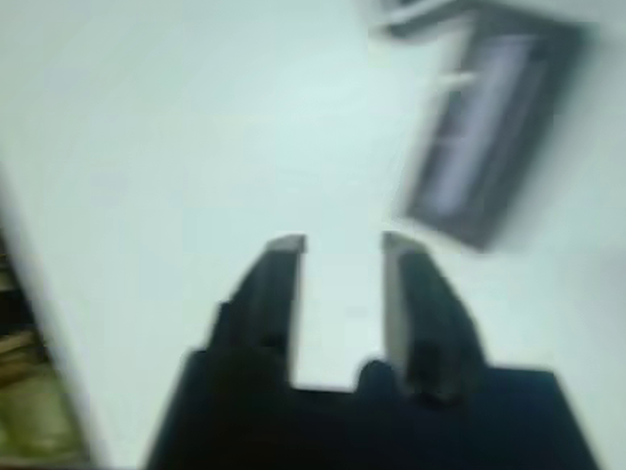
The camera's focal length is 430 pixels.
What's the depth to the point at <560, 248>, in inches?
8.9 inches

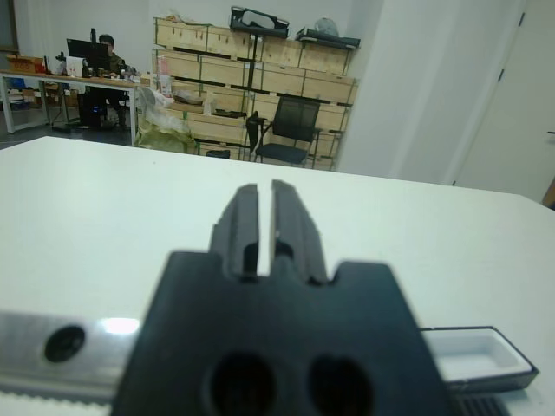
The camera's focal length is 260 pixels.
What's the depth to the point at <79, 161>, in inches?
21.3 inches

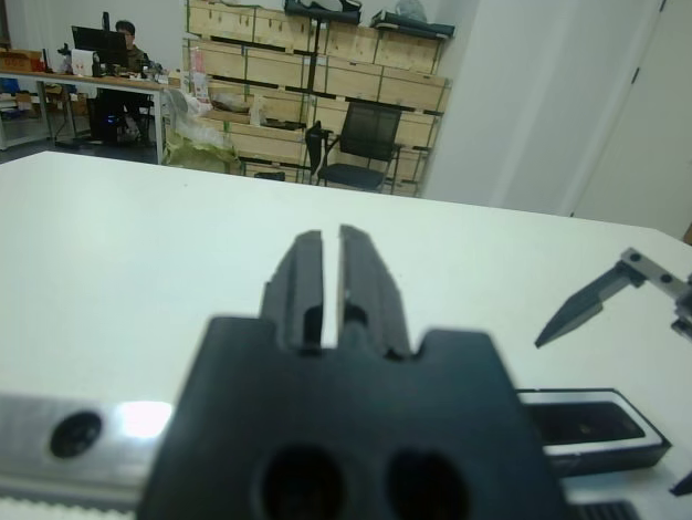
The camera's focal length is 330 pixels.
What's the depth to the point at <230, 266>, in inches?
13.9 inches

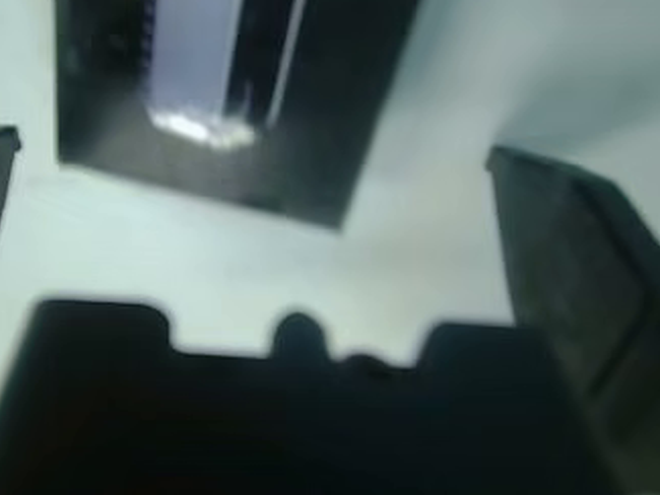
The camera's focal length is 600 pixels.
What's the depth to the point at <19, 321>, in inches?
6.6 inches

